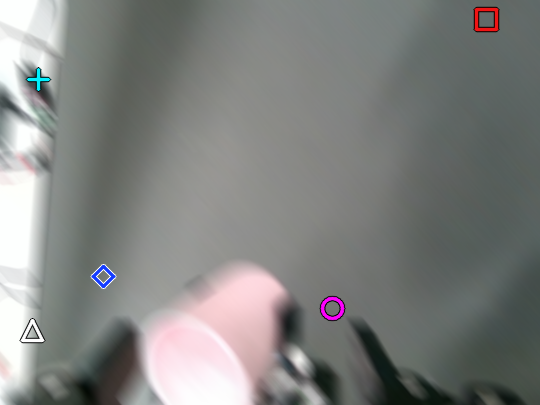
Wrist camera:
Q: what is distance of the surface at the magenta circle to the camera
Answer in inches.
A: 28 in
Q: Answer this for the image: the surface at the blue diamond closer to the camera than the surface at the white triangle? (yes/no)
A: yes
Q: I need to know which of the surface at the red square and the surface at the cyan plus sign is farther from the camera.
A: the surface at the cyan plus sign
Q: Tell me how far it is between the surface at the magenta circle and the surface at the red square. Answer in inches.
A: 20 in
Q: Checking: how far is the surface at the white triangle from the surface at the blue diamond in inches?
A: 12 in
